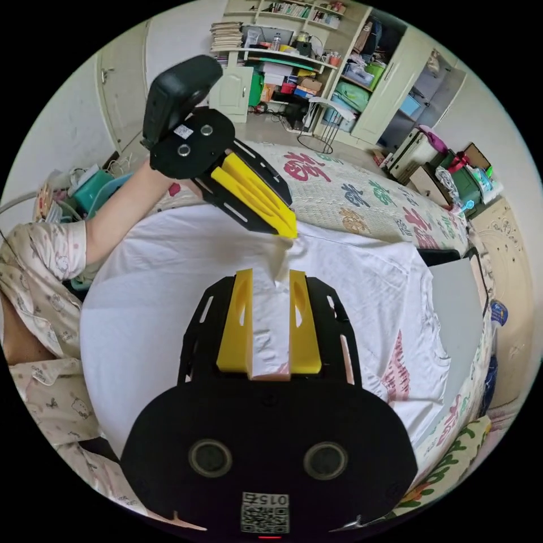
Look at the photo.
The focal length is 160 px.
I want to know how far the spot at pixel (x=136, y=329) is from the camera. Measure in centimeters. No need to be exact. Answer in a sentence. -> Relative to the camera, the spot at pixel (x=136, y=329) sits at a depth of 18 centimeters.
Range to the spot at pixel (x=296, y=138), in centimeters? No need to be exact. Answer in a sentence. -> The spot at pixel (x=296, y=138) sits 160 centimeters from the camera.
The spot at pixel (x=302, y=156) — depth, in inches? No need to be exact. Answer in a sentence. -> Relative to the camera, the spot at pixel (x=302, y=156) sits at a depth of 17 inches.
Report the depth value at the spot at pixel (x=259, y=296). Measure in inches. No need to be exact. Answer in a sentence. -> Seen from the camera, the spot at pixel (x=259, y=296) lies at a depth of 9 inches.
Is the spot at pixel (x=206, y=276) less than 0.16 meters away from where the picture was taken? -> no
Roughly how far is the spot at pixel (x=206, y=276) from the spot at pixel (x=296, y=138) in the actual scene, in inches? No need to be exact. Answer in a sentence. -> The Euclidean distance from the spot at pixel (x=206, y=276) to the spot at pixel (x=296, y=138) measures 90 inches.
